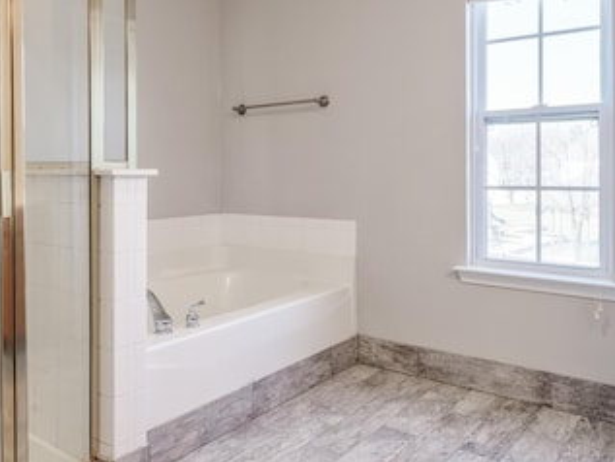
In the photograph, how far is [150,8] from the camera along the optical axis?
3.30 meters

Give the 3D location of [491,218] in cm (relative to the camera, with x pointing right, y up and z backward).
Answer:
(90, 7, -293)

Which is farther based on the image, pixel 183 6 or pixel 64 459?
pixel 183 6

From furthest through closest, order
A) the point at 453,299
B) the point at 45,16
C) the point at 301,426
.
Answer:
the point at 453,299
the point at 301,426
the point at 45,16

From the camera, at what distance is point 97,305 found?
1886mm

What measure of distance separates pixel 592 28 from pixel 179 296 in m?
2.41

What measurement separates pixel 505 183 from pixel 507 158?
4.8 inches

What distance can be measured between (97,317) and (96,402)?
11.1 inches

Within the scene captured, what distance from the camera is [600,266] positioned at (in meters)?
2.66

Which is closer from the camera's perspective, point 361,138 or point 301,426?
point 301,426

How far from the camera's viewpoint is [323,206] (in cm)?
337

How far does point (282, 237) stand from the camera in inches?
140

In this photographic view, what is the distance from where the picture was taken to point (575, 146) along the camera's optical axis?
8.81 feet

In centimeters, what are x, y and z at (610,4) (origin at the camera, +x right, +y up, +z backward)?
(127, 96, -251)

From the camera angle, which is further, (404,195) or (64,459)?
(404,195)

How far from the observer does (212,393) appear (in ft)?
7.86

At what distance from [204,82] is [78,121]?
1.88 metres

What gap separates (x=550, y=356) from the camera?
2758mm

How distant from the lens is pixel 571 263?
274 centimetres

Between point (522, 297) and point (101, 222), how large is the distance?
194 cm

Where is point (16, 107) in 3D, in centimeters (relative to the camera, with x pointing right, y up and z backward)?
(-87, 37, -169)

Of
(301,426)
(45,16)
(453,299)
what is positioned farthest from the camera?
(453,299)

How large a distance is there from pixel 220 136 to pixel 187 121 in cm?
28
